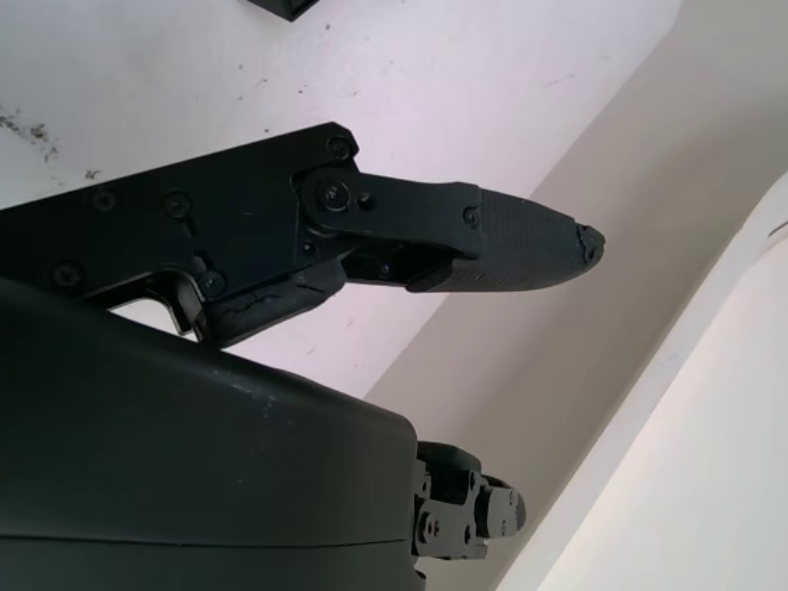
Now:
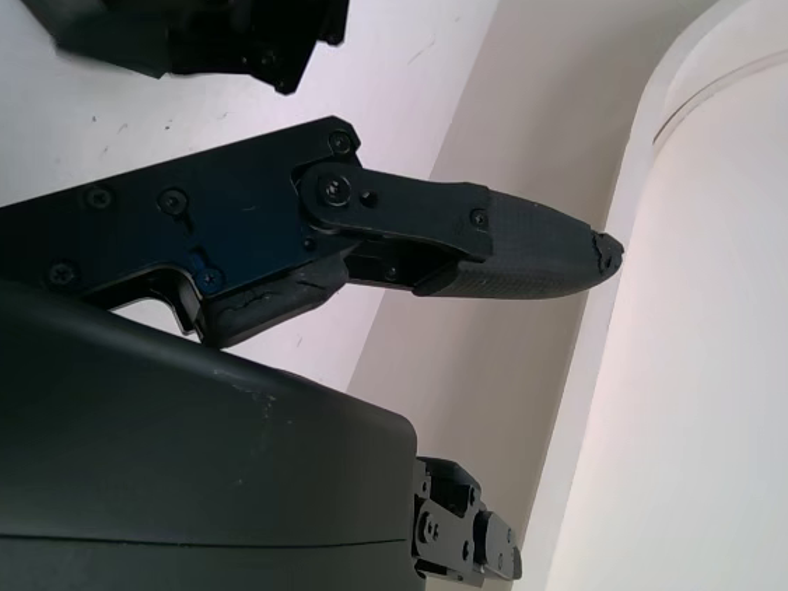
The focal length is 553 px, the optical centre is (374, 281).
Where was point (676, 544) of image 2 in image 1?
out of view
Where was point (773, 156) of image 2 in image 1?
out of view
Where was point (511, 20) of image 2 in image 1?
[658, 71]
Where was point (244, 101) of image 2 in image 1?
[377, 83]
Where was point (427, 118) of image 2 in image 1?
[542, 146]
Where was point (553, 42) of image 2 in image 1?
[694, 106]
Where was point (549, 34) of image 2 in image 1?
[693, 96]
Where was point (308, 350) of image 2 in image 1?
[356, 334]
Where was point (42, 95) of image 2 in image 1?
[202, 33]
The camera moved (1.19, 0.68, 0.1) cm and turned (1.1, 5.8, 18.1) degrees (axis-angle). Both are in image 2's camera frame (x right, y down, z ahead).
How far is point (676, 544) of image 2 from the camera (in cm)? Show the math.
Same point in image 1: out of view, so can't triangulate
Estimated depth: about 65.7 cm
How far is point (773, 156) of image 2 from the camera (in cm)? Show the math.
Same point in image 1: out of view, so can't triangulate
Estimated depth: about 76.9 cm
